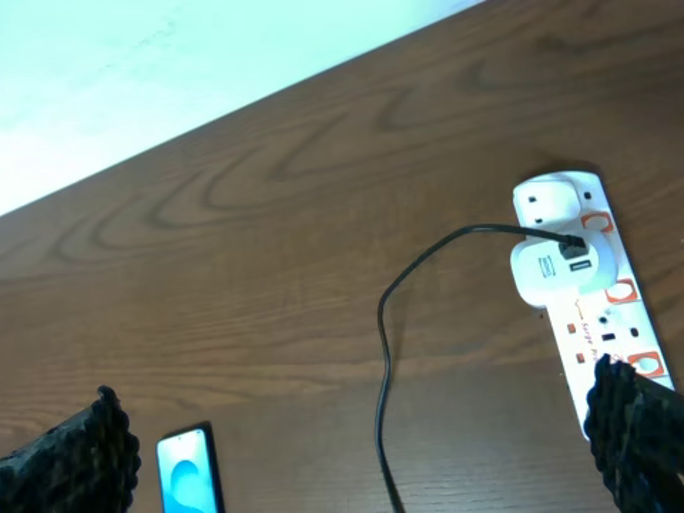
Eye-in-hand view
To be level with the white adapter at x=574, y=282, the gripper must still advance 21.3 cm.
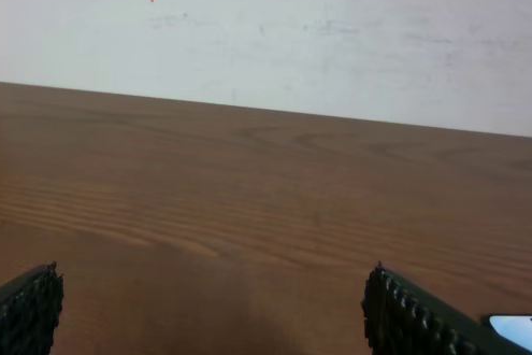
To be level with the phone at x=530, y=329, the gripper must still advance 11.0 cm.
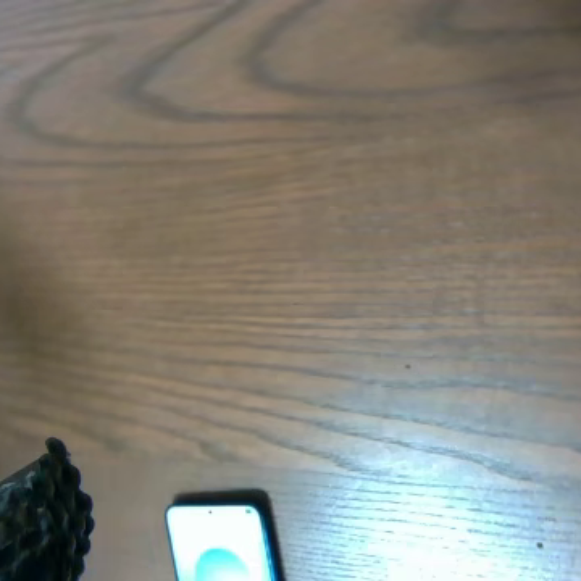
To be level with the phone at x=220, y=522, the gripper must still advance 16.4 cm.
